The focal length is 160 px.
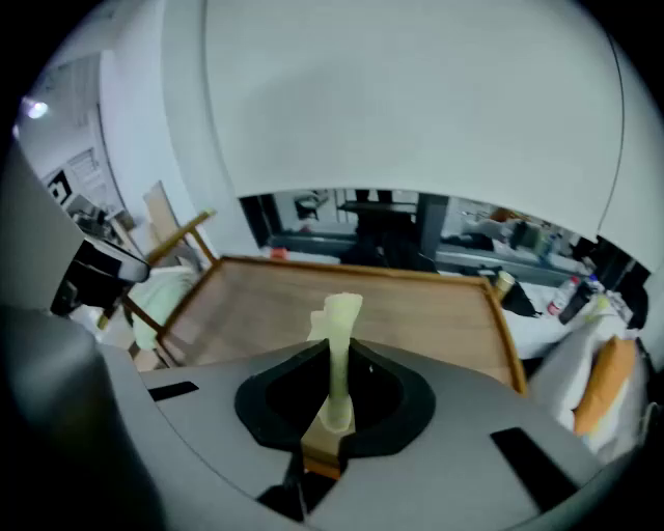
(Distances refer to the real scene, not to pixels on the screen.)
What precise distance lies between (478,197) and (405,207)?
90.2 cm

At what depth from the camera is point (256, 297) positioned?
0.285m

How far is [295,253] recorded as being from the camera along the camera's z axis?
0.884m

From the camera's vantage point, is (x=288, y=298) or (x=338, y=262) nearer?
(x=288, y=298)

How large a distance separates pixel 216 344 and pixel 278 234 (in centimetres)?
89.2

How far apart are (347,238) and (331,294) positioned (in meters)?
0.640

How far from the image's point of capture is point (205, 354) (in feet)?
0.655

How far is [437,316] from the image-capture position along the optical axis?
20.7cm

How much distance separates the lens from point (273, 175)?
0.541 m

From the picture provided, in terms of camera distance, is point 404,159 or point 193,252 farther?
point 193,252

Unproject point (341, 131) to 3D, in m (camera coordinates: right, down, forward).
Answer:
(0.012, -0.393, 0.384)

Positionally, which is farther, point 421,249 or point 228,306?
point 421,249

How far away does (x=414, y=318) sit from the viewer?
0.213m

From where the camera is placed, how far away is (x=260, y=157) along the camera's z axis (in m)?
0.507

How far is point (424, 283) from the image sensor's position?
25.7cm

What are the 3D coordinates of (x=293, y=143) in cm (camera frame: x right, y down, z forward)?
(-15.1, -40.8, 44.5)

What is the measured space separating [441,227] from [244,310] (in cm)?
63.9
